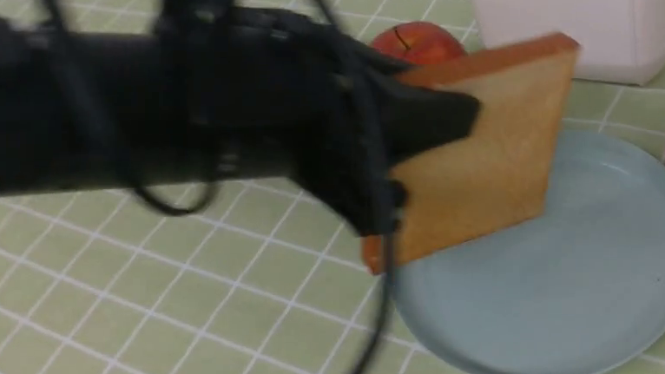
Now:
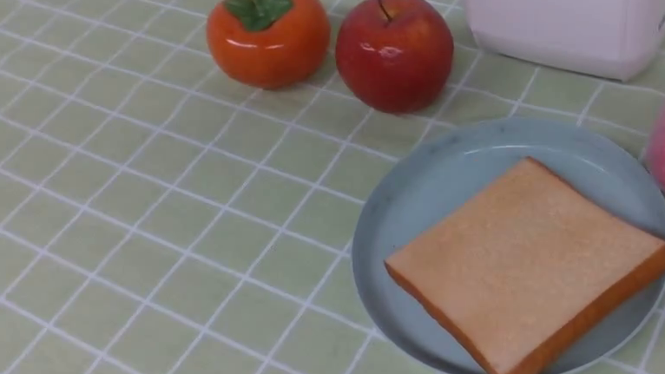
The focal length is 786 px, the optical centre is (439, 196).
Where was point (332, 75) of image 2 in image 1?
hidden
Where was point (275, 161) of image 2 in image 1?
hidden
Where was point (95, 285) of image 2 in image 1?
[153, 321]
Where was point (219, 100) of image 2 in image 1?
hidden
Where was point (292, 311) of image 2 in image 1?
[338, 332]
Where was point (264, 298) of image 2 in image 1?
[310, 321]
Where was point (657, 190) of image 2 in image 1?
out of view
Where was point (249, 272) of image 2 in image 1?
[295, 298]
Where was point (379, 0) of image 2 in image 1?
[396, 31]
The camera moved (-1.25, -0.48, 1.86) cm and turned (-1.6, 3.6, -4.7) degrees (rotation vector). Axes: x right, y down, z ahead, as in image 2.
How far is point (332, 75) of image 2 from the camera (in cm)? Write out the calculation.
Match in image 1: hidden, so can't triangulate
Depth by eye: about 61.2 cm
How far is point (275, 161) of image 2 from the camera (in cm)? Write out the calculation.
Match in image 1: hidden, so can't triangulate
Depth by eye: about 56.4 cm
